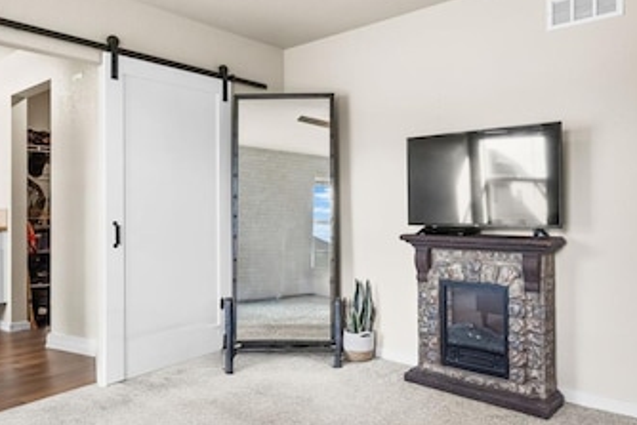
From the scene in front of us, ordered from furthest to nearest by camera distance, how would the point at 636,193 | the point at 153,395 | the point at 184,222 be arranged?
the point at 184,222, the point at 153,395, the point at 636,193

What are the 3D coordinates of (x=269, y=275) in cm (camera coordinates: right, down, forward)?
(-35, 47, 428)

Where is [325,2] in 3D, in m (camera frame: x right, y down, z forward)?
(0.06, -1.40, 3.77)

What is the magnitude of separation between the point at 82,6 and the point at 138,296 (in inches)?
73.4

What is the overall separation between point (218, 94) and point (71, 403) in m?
2.32

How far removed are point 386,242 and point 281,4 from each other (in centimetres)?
180

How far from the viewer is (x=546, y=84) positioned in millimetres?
3211

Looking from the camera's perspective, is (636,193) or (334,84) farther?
(334,84)

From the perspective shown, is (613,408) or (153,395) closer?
(613,408)

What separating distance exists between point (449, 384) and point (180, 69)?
2.81 metres

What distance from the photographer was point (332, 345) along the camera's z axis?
13.4ft

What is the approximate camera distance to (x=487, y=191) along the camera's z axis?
3289 mm

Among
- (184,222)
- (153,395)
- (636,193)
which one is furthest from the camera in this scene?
(184,222)

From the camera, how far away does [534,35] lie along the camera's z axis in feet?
10.7

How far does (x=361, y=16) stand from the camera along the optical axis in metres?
4.03

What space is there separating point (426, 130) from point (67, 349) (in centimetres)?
334

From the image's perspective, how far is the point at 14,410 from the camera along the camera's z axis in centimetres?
333

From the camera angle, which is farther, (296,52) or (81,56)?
(296,52)

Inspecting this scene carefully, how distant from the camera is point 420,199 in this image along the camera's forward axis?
364 centimetres

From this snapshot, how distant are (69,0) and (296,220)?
2009 mm

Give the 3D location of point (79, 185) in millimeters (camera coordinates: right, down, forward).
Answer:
(-1904, -217, 4759)

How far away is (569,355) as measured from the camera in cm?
313

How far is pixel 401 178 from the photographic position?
4006mm
